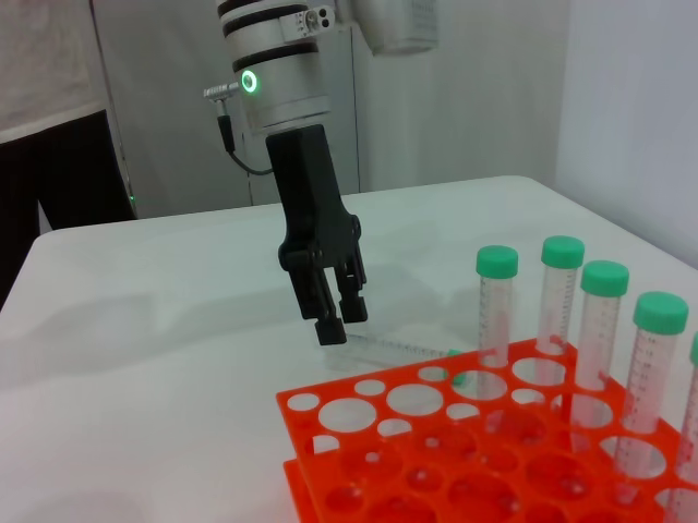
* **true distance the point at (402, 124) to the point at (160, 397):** 112.2 centimeters
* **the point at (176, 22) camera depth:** 188.5 centimeters
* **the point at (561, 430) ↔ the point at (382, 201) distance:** 52.1 centimeters
